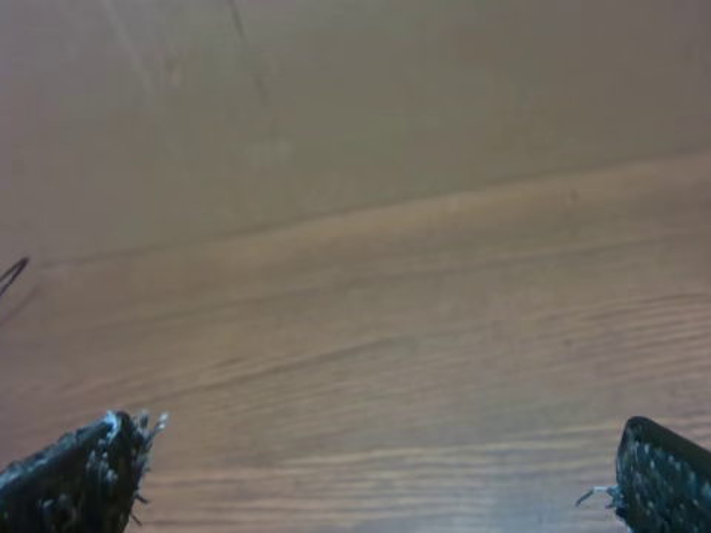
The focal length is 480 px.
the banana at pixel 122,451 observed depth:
no banana visible
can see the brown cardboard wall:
yes
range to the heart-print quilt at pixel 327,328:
no heart-print quilt visible
